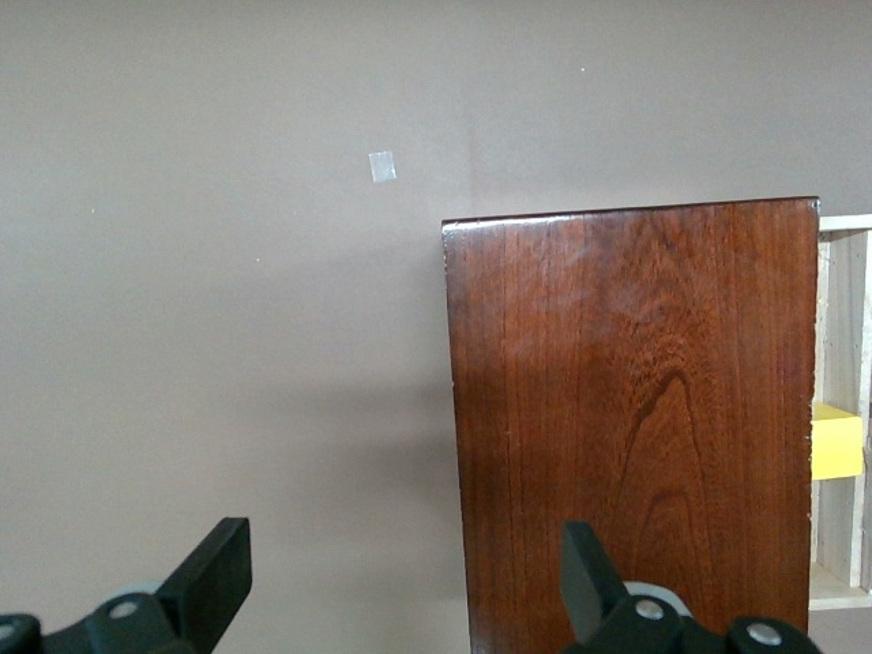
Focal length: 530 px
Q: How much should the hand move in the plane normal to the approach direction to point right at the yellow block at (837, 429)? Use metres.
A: 0.323 metres to the right, 0.036 metres down
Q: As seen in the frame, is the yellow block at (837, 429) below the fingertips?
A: no
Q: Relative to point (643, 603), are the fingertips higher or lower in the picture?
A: higher
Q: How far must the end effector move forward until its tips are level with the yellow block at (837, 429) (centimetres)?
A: 24.7 centimetres
